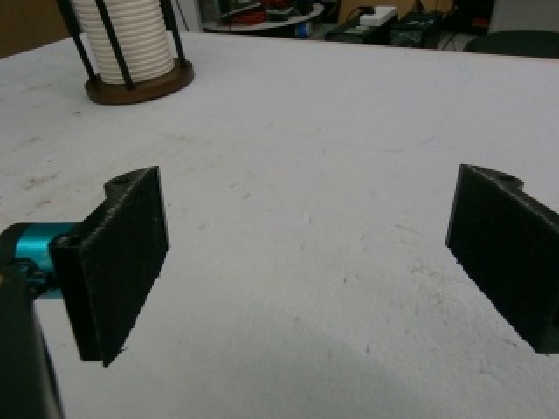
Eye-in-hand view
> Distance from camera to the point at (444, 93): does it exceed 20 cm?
Yes.
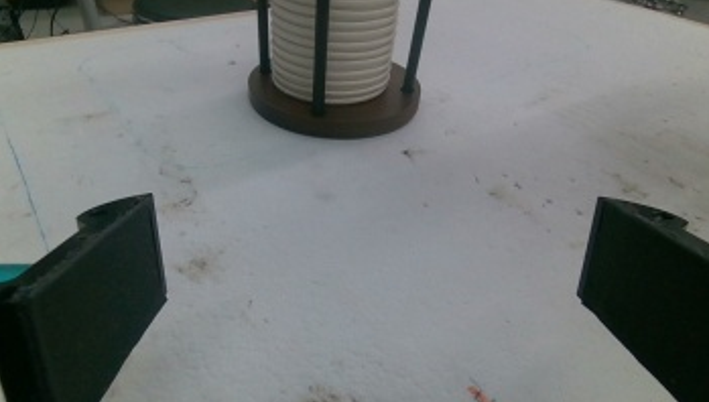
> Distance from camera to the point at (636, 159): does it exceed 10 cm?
Yes.
